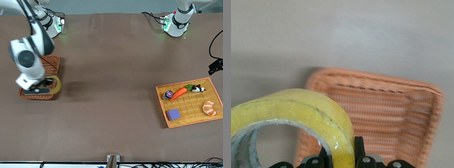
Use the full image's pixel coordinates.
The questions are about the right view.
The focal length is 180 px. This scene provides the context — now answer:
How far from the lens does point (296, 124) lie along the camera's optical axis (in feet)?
0.41

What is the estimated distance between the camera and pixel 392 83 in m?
0.30

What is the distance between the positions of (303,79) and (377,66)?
14.0 centimetres

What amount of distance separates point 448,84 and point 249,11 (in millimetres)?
407

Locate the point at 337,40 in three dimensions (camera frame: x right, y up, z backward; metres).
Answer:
(-0.008, 0.077, -0.320)

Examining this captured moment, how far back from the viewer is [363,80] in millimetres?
304

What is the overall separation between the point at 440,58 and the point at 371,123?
0.659 ft

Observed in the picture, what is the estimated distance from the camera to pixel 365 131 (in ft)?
1.19

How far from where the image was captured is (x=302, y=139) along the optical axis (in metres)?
0.29

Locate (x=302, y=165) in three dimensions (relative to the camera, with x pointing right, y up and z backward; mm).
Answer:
(-27, -55, -125)

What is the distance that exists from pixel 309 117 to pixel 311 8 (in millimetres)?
235

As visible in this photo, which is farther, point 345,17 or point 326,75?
point 345,17

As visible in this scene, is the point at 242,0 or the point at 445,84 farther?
the point at 445,84

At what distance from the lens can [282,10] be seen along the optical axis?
296 mm

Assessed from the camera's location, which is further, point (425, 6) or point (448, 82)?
point (448, 82)

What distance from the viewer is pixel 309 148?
0.992 ft

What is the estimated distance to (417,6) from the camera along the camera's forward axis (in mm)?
331

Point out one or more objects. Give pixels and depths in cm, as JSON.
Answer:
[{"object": "tape", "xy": [299, 112], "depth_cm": 12.2}, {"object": "basket", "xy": [392, 112], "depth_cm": 36.1}]
